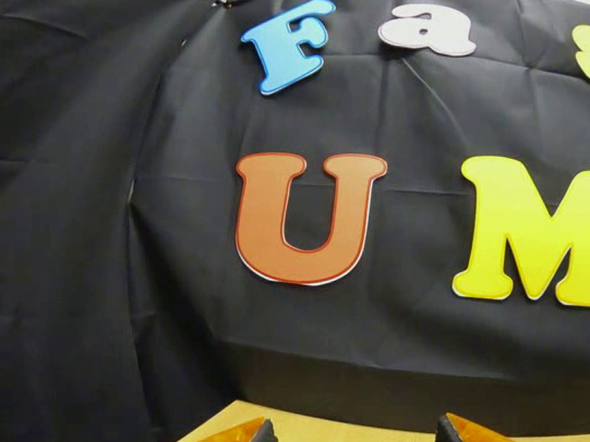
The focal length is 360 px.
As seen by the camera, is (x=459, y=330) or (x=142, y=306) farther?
(x=142, y=306)

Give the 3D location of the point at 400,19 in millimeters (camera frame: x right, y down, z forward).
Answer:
(241, -640, 770)

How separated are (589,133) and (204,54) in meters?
1.052

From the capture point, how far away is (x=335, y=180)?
2.332 feet

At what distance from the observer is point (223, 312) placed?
72.1cm

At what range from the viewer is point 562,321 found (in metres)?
0.482

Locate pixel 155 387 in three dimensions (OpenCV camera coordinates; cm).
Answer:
(-39.5, 47.0, 77.8)

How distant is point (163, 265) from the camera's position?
0.801 metres

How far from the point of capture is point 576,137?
539 mm

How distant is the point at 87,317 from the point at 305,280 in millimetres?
529

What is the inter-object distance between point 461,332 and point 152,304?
2.374 feet

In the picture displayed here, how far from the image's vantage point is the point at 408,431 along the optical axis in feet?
1.837

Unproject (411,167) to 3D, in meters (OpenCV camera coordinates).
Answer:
(0.224, -0.127, 0.654)

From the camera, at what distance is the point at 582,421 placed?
1.388 ft

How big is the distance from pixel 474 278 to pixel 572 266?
7.95 inches

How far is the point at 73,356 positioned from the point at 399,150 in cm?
88.1

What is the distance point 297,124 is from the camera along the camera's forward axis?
794mm

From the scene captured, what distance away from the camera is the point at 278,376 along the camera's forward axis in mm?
657

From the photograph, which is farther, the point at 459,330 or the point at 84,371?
the point at 84,371

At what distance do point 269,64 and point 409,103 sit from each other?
424 millimetres
